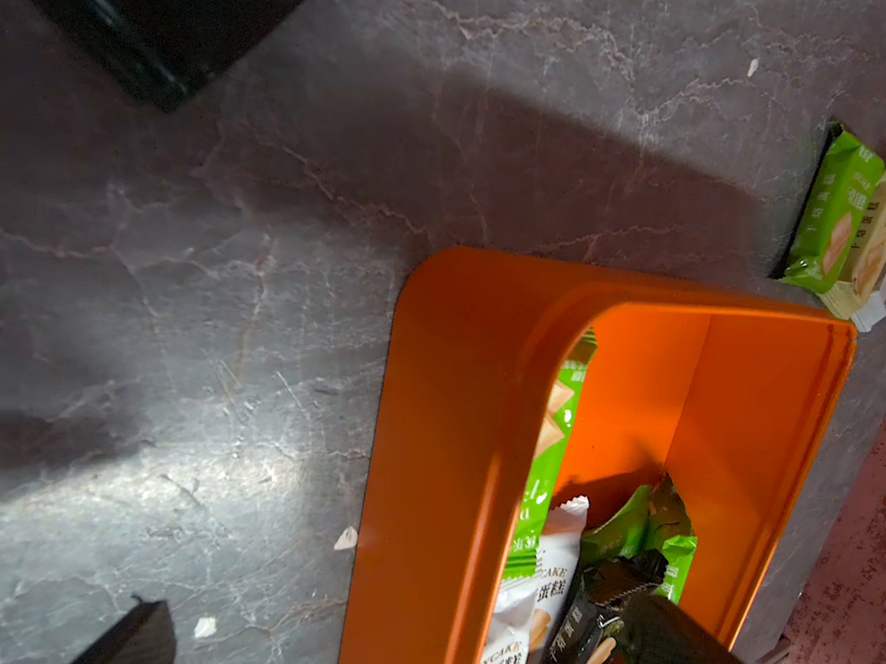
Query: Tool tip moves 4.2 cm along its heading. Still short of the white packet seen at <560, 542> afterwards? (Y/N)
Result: Y.
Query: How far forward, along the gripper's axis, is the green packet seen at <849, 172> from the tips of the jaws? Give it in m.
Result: Roughly 0.20 m.
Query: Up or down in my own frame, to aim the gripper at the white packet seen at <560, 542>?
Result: Down.
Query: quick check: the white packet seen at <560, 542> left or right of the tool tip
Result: Right.
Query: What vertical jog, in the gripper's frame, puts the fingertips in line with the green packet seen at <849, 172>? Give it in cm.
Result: Up: 5 cm.
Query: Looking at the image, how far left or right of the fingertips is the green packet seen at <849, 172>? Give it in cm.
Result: Right: 23 cm.
